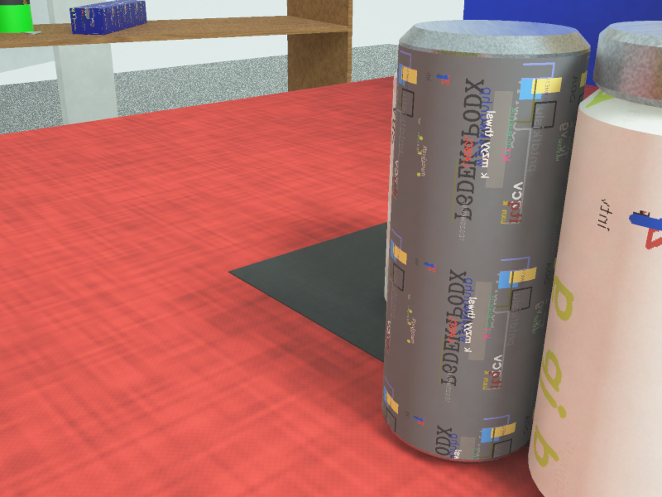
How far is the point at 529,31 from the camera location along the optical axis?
192mm

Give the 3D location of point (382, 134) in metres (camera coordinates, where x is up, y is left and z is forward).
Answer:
(0.104, -0.047, 0.650)

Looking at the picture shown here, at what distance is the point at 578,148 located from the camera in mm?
181

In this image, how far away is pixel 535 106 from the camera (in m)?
0.185

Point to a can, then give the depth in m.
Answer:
(476,229), 0.197 m

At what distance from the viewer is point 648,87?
0.158 meters

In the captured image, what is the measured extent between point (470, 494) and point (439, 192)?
95mm

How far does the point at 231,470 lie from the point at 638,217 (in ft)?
0.474

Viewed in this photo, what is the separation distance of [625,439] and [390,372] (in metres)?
0.077

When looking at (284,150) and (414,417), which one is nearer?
(414,417)

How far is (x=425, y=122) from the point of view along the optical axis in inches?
7.65

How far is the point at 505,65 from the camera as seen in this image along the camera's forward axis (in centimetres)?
18.0

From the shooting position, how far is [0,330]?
1.021 feet

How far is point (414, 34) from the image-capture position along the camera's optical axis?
0.196 meters

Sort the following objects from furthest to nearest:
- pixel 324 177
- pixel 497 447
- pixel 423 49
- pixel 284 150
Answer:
pixel 284 150 > pixel 324 177 > pixel 497 447 > pixel 423 49

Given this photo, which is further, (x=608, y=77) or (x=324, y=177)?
(x=324, y=177)

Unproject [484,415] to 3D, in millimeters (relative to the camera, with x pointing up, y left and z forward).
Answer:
(-51, -47, 220)

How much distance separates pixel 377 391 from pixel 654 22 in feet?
0.513
